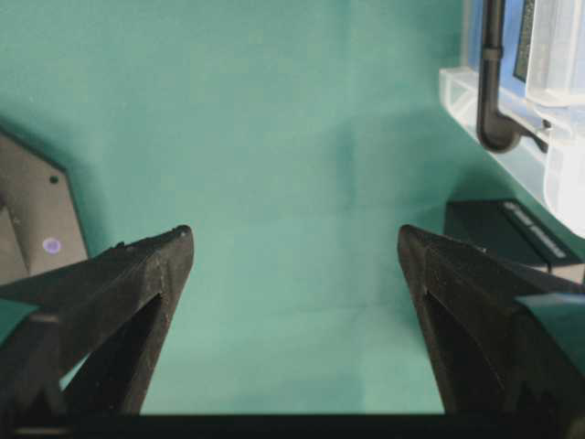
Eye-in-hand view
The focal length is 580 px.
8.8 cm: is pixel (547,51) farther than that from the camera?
Yes
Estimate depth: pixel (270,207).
Somewhere near 39.9 cm.
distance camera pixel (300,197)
Its depth is about 39.8 cm.
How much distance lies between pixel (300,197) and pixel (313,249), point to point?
Around 4.2 cm.
